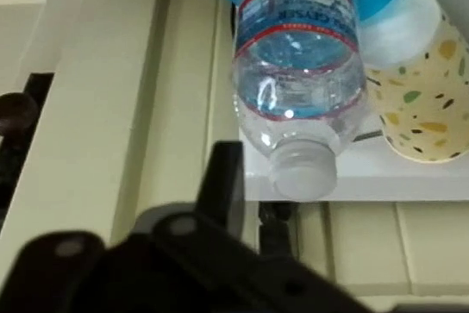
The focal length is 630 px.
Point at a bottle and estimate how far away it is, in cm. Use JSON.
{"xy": [300, 100], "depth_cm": 26.4}
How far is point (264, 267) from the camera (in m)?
0.095
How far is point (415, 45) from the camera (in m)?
0.378
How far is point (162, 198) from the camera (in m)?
0.541
